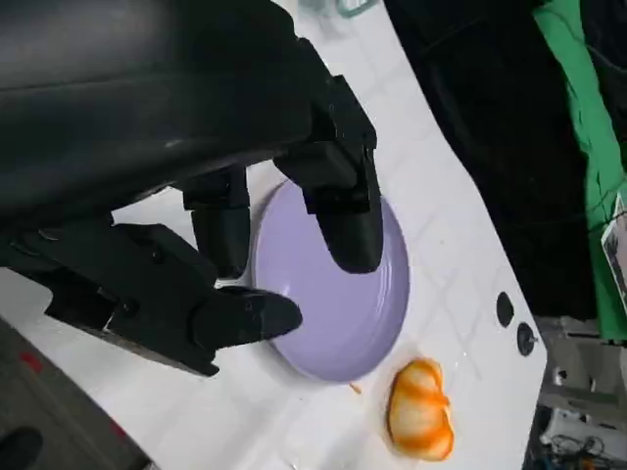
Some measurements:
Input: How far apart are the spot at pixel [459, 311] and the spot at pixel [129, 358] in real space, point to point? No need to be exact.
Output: 42 cm
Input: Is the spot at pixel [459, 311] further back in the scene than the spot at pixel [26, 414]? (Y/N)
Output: N
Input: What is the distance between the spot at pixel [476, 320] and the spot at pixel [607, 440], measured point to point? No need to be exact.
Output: 149 cm
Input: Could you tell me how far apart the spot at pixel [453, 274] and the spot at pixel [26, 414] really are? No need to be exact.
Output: 81 cm
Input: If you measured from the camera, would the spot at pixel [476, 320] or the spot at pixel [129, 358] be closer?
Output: The spot at pixel [129, 358]
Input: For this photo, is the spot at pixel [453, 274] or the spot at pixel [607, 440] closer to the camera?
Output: The spot at pixel [453, 274]
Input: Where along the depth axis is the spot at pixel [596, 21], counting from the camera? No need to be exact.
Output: 82 cm
